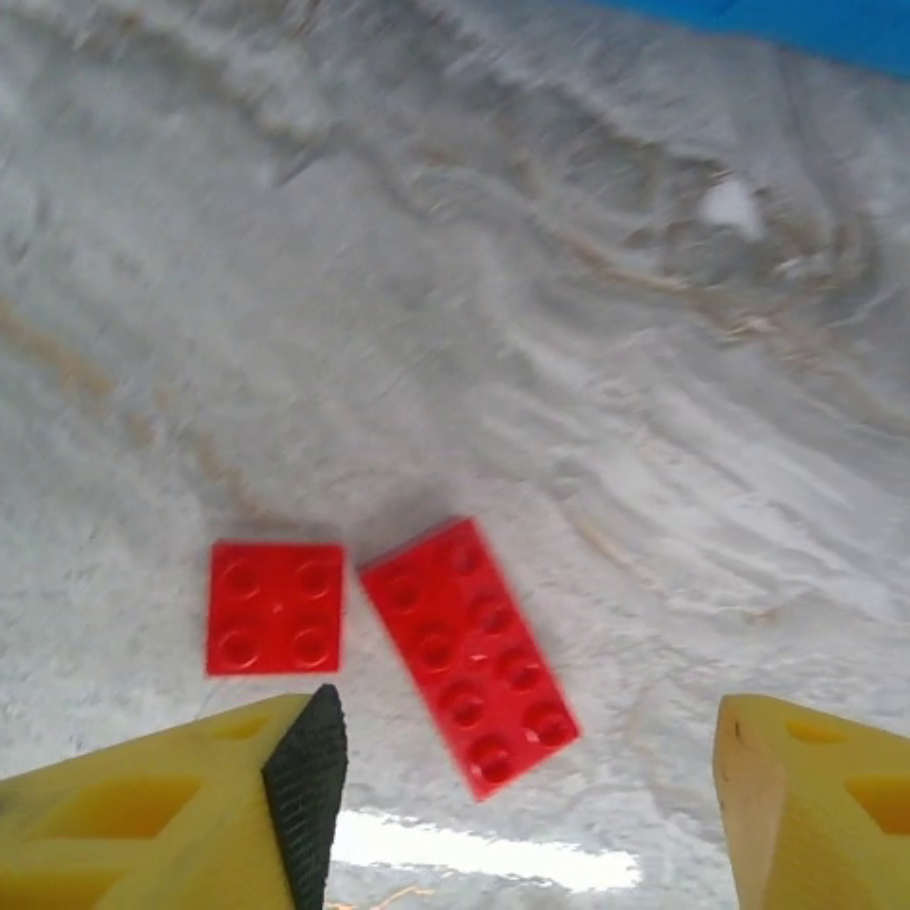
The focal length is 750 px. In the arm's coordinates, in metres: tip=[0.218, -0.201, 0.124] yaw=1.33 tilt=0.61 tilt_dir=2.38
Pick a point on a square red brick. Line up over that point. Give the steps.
Square red brick: at (277, 607)
Going straight down, the gripper lands at: (399, 630)
Error right in the picture ≈ -0.028 m
Error up in the picture ≈ 0.006 m
Picture right, in the arm's axes = (cos(yaw), sin(yaw)) = (cos(1.33), sin(1.33)) = (0.238, 0.971)
Picture up, in the arm's axes = (-sin(yaw), cos(yaw)) = (-0.971, 0.238)
Move = error right × picture right + error up × picture up = -0.028 × (0.238, 0.971) + 0.006 × (-0.971, 0.238) = (-0.012, -0.026) m
Goal = tip + move = (0.218, -0.201) + (-0.012, -0.026) = (0.206, -0.227) m
Length of the move = √((-0.012)² + (-0.026)²) = 0.029 m
Lined up to begin with (within 0.02 m)? 0.029 ≥ 0.02, so no
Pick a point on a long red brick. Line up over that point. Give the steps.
Long red brick: at (471, 655)
Going straight down, the gripper lands at: (399, 630)
Error right in the picture ≈ 0.018 m
Error up in the picture ≈ -0.007 m
Picture right, in the arm's axes = (cos(yaw), sin(yaw)) = (cos(1.33), sin(1.33)) = (0.238, 0.971)
Picture up, in the arm's axes = (-sin(yaw), cos(yaw)) = (-0.971, 0.238)
Move = error right × picture right + error up × picture up = 0.018 × (0.238, 0.971) + (-0.007) × (-0.971, 0.238) = (0.011, 0.016) m
Goal = tip + move = (0.218, -0.201) + (0.011, 0.016) = (0.229, -0.185) m
Length of the move = √(0.011² + 0.016²) = 0.019 m
Lined up to begin with (within 0.02 m)? 0.019 < 0.02, so yes
